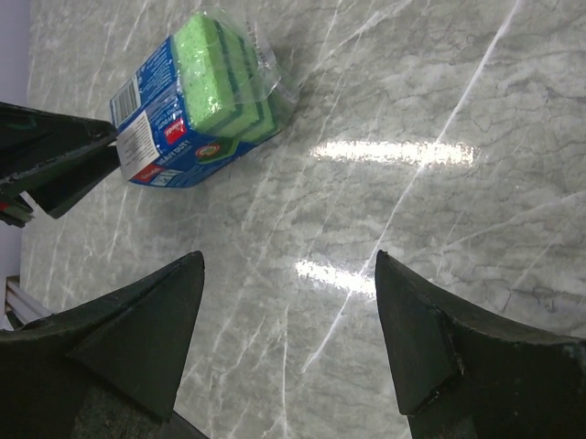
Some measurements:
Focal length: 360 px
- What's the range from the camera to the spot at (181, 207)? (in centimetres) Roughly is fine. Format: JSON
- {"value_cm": 34}
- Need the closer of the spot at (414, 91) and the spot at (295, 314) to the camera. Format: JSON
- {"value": "spot at (414, 91)"}
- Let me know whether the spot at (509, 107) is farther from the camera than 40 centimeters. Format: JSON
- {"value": false}
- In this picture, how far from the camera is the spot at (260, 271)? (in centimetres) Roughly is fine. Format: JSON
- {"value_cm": 28}
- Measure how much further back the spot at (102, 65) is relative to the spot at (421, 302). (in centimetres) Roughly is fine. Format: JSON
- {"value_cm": 34}
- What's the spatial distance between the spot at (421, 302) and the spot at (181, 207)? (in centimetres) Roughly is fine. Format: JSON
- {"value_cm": 29}
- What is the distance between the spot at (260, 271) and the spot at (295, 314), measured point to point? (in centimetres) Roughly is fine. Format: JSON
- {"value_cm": 4}
